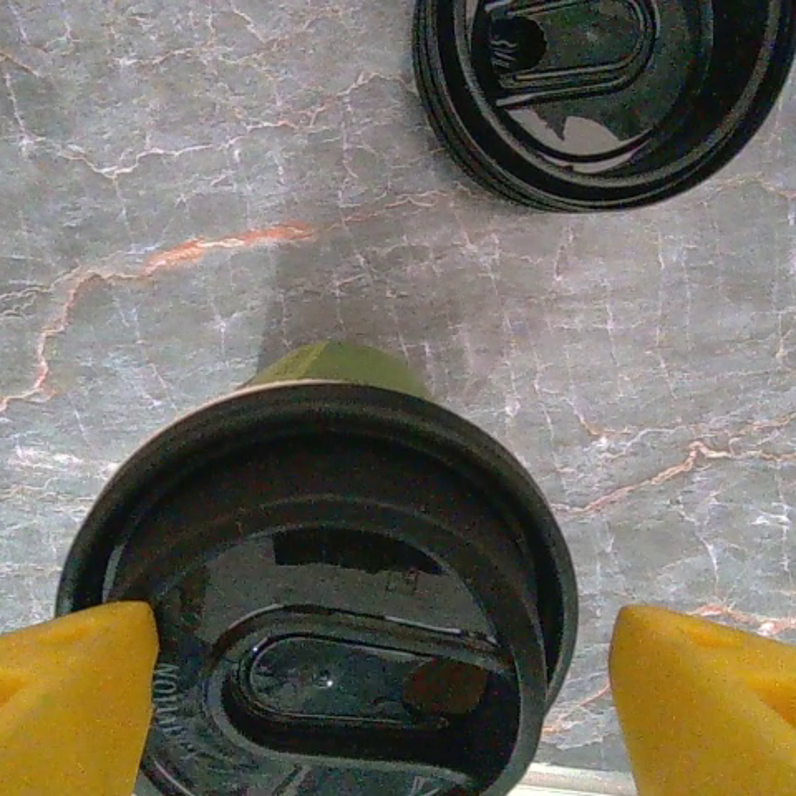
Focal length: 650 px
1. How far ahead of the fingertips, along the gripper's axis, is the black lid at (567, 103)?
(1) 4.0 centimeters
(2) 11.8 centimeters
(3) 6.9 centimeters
(2) 11.8 centimeters
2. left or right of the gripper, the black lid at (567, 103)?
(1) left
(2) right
(2) right
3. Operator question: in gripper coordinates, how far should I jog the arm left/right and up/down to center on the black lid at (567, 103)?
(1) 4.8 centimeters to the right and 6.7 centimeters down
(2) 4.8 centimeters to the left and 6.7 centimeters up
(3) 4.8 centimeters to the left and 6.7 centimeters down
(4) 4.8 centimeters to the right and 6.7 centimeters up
(4) 4.8 centimeters to the right and 6.7 centimeters up
